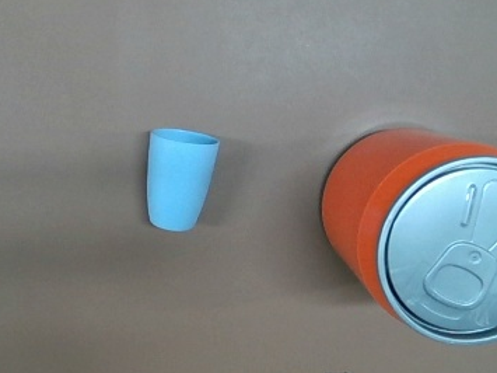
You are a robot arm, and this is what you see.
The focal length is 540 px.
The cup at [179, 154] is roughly 0.07 m across.
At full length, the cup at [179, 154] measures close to 0.12 m.
